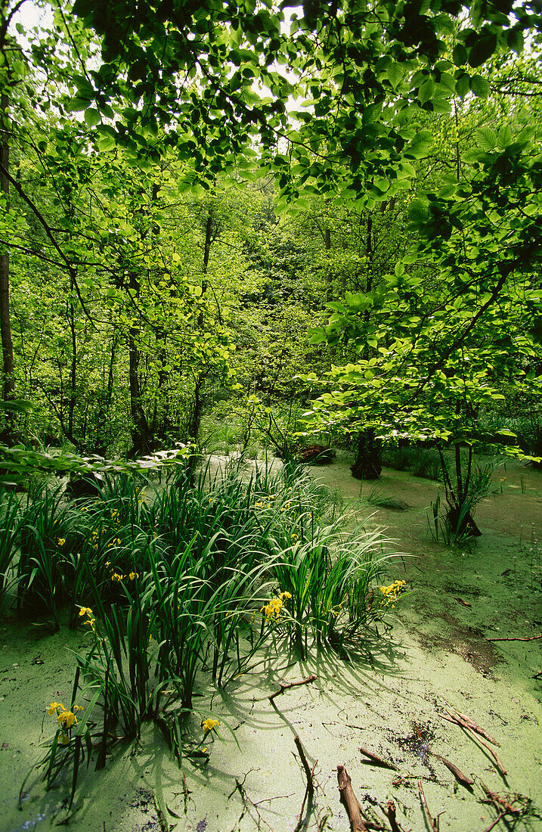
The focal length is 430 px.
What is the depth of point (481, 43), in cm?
150.9
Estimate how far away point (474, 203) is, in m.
1.90
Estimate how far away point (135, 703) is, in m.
1.85
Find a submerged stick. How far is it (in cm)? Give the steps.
Location: (477, 738)
Edges: (439, 714), (507, 771)
Size in pixels = sqrt((507 - 439)^2 + (771 - 714)^2) = 89 px
Physical size ≈ 40.4 cm
Depth = focal length * physical size / size in pixels = 430 * 40.4 / 89 = 195.2 cm
